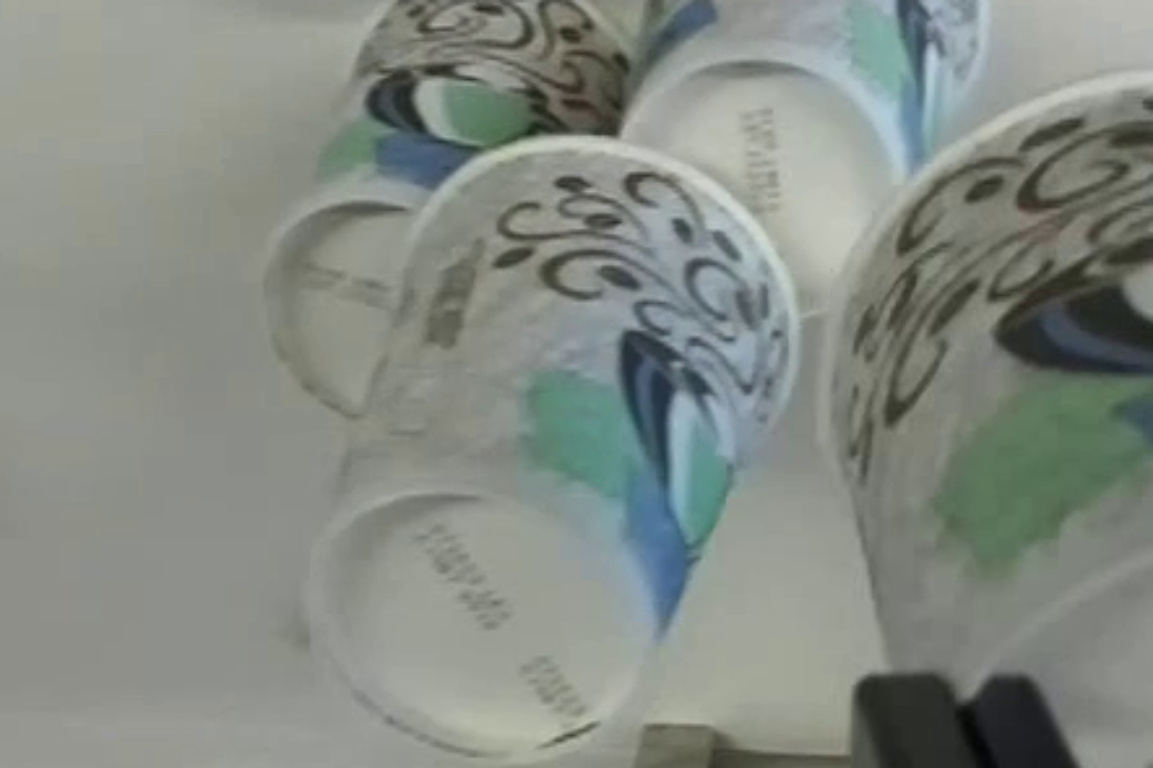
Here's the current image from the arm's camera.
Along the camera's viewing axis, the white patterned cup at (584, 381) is 33.2 centimeters out.
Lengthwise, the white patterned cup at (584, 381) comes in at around 12.6 centimeters.
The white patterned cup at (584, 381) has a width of 6.7 centimeters.
